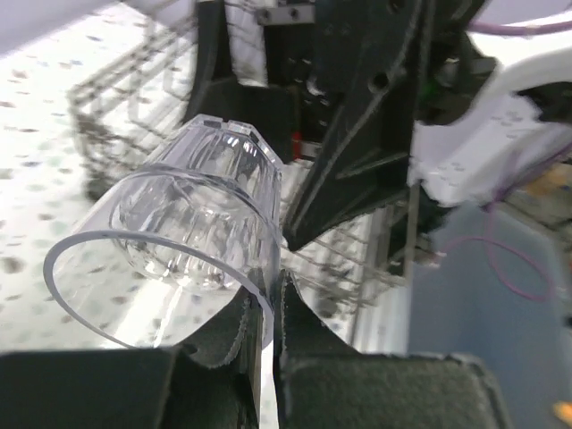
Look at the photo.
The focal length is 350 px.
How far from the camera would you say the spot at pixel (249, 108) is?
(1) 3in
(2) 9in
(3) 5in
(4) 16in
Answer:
(2)
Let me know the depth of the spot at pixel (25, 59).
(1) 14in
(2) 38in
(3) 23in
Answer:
(3)
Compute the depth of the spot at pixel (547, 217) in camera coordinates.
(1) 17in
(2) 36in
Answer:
(2)
